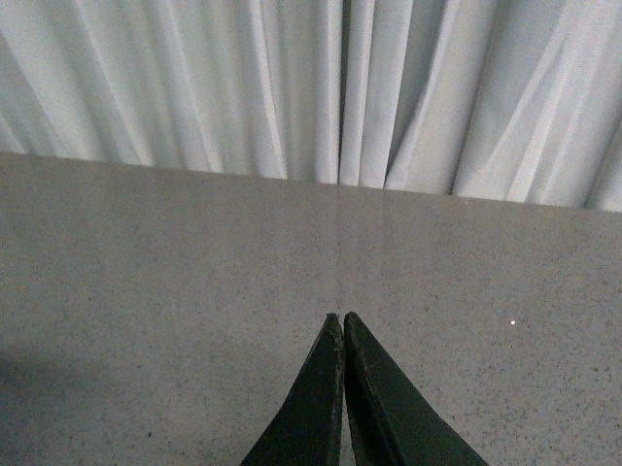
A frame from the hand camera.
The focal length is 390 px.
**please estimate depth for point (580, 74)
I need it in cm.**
44.5

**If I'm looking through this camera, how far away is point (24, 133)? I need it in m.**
0.732

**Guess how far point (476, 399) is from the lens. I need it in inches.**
12.3

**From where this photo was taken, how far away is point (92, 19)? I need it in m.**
0.560

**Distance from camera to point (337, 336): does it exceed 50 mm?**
yes

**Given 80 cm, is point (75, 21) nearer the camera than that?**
yes

